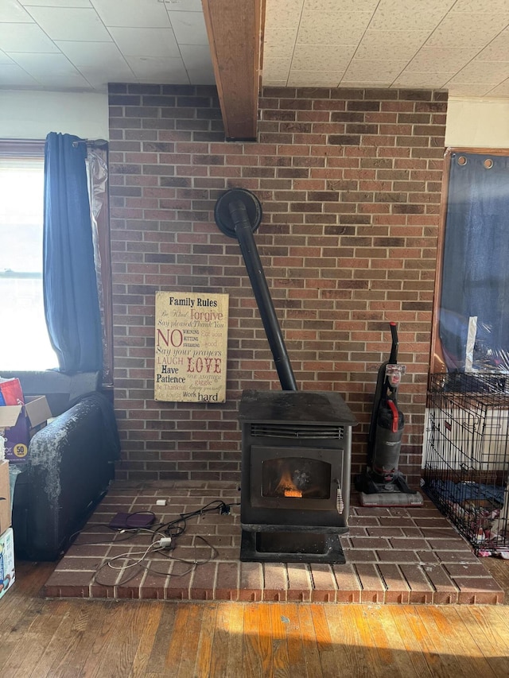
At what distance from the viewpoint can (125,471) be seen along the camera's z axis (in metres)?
3.02

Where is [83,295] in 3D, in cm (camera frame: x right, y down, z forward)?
(-111, -28, 295)

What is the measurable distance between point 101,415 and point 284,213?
1706mm

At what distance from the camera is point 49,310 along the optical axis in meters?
2.95

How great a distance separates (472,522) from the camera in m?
2.63

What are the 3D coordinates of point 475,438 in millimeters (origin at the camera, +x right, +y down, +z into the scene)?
(1476, 663, 3018)

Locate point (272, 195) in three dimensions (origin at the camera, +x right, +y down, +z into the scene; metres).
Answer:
(0.11, -0.90, 2.84)

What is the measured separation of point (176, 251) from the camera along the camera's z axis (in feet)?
9.48

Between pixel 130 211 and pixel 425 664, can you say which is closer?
pixel 425 664

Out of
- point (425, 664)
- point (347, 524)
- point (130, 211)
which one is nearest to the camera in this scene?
point (425, 664)

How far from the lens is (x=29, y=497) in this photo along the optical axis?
2.24 metres

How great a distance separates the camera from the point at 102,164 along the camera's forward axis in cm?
290

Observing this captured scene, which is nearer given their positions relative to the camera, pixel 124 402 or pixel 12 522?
pixel 12 522

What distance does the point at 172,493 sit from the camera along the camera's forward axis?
287 centimetres

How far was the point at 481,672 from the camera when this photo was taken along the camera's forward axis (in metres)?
1.69

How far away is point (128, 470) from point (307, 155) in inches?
92.5

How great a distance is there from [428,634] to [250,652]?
741 mm

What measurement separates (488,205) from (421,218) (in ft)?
1.63

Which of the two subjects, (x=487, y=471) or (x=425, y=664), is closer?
(x=425, y=664)

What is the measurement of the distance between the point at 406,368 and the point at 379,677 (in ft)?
5.63

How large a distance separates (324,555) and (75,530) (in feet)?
4.36

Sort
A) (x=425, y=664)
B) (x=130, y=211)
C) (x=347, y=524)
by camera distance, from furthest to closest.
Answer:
(x=130, y=211), (x=347, y=524), (x=425, y=664)

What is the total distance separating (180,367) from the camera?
2949 mm
